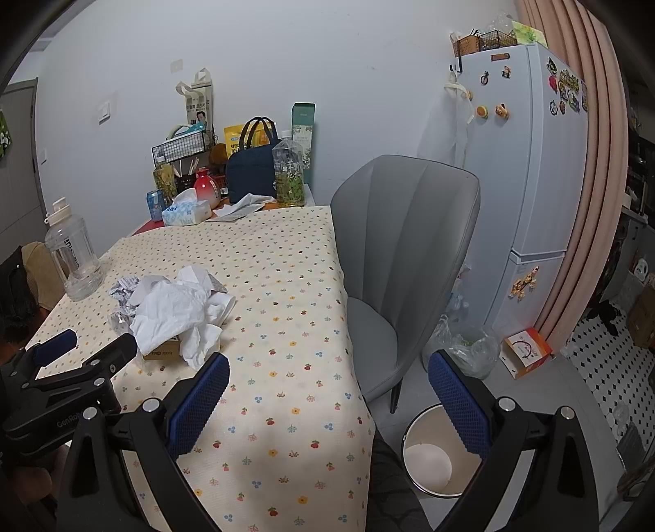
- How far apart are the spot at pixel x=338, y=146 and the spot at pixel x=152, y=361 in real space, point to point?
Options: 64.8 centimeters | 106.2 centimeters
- 106.2 centimeters
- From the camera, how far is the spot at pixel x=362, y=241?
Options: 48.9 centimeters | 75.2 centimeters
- 75.2 centimeters
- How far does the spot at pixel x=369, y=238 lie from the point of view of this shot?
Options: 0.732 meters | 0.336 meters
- 0.732 meters
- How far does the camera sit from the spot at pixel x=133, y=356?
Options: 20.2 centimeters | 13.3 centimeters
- 13.3 centimeters
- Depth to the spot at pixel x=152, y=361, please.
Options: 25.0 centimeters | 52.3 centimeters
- 25.0 centimeters
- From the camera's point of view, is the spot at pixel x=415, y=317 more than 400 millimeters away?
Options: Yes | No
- Yes
